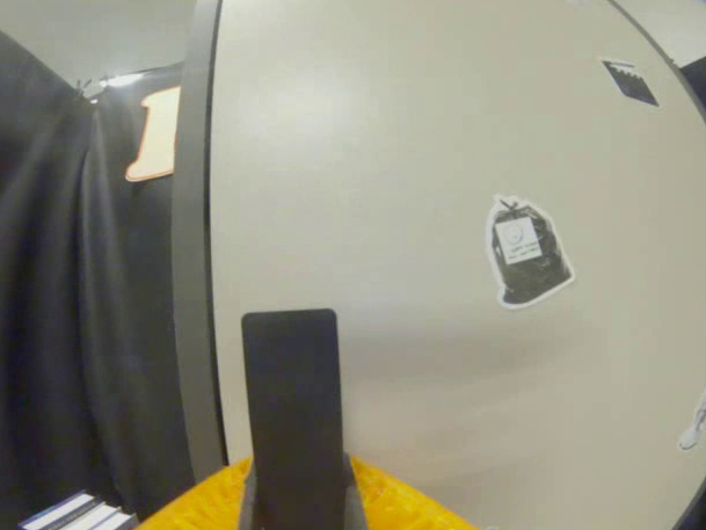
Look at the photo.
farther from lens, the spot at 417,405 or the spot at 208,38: The spot at 208,38.
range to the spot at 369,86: 6.6 inches.
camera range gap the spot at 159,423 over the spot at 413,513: 23.5 inches.
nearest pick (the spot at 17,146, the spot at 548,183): The spot at 548,183.
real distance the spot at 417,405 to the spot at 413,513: 2.4 inches.
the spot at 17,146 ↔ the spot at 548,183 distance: 39.7 inches.
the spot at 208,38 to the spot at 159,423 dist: 32.5 inches.
